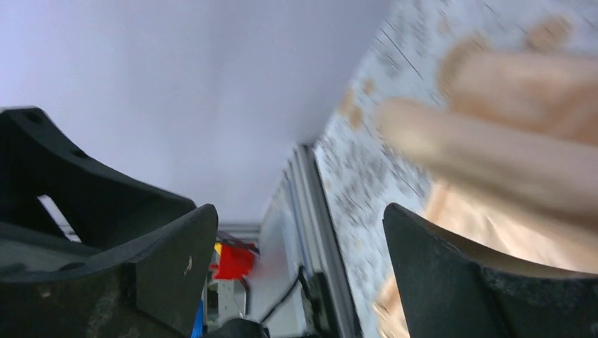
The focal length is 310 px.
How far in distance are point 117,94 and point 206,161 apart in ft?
0.552

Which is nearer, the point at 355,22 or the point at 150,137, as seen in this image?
the point at 355,22

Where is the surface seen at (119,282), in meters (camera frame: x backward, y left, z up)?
(-0.070, 0.043, -0.026)

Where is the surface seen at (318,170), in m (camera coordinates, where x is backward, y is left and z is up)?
(-0.457, -0.025, 0.003)

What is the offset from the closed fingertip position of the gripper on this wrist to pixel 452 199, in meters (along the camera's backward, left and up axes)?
(-0.069, -0.109, -0.001)

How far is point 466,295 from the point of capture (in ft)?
0.245

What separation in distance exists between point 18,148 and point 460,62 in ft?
0.918

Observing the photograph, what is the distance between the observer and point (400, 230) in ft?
0.406

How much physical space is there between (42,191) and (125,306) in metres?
0.139

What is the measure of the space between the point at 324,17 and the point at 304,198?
251 mm

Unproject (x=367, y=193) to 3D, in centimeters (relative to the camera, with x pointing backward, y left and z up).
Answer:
(-31.8, -6.8, -2.2)

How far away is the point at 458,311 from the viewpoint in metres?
0.079

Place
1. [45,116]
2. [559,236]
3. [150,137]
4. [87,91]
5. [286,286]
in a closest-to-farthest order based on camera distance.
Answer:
[559,236]
[45,116]
[87,91]
[150,137]
[286,286]

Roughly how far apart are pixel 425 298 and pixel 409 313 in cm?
1.9

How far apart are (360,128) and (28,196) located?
0.927 feet

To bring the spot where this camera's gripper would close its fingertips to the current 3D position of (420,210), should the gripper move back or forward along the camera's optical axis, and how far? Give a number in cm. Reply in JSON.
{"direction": "forward", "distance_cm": 9.7}

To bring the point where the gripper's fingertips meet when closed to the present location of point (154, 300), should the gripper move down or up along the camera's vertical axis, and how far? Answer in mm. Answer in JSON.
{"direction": "down", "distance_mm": 18}

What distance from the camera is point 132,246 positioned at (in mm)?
92

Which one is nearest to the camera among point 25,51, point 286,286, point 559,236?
point 559,236

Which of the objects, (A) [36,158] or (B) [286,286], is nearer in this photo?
(A) [36,158]

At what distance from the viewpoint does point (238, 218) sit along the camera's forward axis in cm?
67.2

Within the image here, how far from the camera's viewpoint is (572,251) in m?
0.149

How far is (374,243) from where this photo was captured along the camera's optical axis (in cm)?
29.9

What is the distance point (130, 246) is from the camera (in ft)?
0.302

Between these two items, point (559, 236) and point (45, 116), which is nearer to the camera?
point (559, 236)

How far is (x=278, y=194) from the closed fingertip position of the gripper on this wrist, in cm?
44.4

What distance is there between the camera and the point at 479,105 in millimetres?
202
